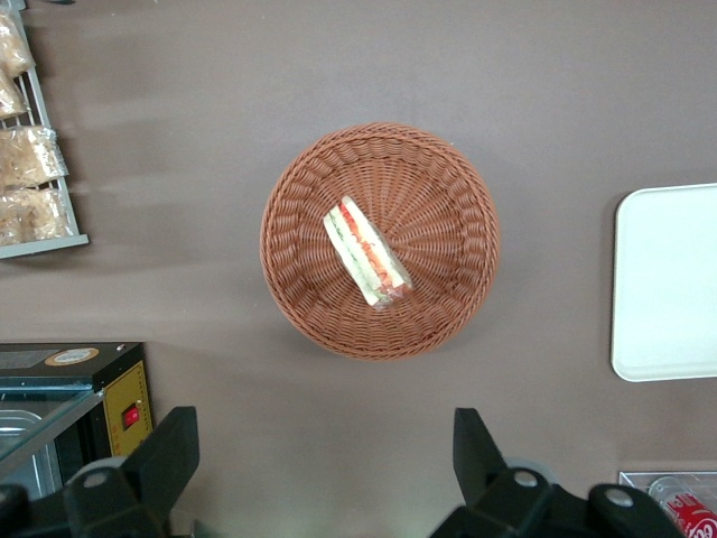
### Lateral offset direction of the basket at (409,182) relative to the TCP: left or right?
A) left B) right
B

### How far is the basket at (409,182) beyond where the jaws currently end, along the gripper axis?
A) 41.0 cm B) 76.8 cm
A

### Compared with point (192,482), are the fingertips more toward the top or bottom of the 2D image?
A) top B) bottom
A

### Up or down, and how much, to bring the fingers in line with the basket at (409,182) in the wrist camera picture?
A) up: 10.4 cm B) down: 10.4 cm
A

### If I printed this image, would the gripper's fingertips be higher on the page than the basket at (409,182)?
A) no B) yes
A

